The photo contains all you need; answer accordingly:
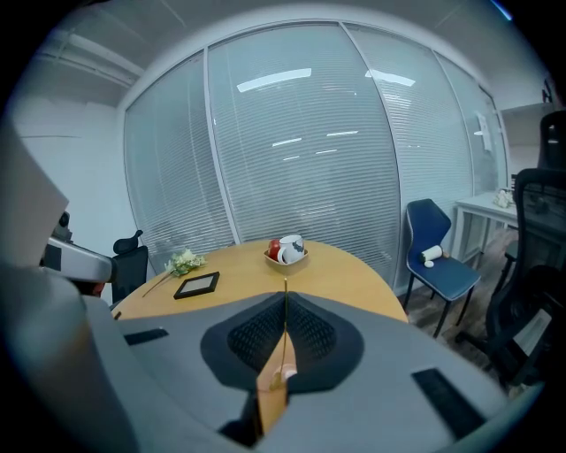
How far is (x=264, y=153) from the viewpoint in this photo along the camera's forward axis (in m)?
0.697

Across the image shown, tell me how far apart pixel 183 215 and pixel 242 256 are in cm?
62.6

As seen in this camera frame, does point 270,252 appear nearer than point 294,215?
Yes

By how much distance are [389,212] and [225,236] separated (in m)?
1.088

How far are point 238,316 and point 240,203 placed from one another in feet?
2.574

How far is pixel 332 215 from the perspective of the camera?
76.2 centimetres

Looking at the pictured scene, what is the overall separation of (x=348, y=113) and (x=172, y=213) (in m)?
1.374

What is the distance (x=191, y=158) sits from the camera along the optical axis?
0.727m

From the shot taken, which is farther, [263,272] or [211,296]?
[263,272]

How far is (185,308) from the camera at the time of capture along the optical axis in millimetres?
303

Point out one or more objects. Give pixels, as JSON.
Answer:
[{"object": "thin gold metal spoon", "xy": [284, 327]}]

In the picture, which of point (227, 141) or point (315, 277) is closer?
point (315, 277)

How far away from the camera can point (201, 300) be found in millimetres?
335

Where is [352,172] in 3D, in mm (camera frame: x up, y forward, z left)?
(312, 689, -380)

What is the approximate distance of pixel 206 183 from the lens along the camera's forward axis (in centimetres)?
76.6

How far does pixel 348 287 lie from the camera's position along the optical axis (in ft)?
0.990

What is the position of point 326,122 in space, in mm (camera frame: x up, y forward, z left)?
(592, 624, -230)

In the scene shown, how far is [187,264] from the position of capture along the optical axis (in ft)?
1.703
